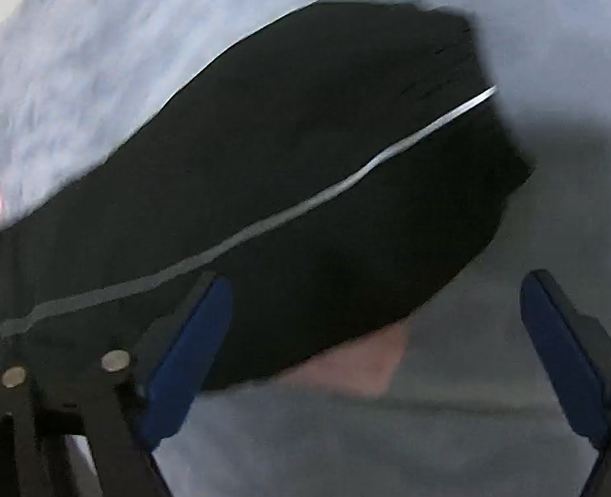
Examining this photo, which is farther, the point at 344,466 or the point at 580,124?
the point at 344,466

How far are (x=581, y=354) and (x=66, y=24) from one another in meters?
0.536

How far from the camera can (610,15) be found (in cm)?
11.8

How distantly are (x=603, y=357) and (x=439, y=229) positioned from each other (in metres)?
0.107

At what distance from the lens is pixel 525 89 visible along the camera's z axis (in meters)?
0.144

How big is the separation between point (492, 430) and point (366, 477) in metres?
0.079

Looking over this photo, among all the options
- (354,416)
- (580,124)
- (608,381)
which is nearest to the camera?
(608,381)

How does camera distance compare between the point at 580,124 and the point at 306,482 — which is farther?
the point at 306,482

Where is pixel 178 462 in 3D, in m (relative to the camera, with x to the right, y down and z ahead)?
(-0.103, 0.167, 0.268)

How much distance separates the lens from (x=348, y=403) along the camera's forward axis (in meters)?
0.210

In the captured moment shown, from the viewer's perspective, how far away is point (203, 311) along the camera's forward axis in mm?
109

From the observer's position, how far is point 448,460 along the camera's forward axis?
0.186 meters

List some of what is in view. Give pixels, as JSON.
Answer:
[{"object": "cuff", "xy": [463, 62]}, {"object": "silver piping", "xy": [327, 193]}]

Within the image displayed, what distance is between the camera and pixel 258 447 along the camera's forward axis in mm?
244

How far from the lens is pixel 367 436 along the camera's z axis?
0.680 ft

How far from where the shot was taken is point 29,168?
0.400 meters

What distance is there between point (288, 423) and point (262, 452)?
0.036 meters

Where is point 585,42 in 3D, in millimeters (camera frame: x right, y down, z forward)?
(121, -86, 126)
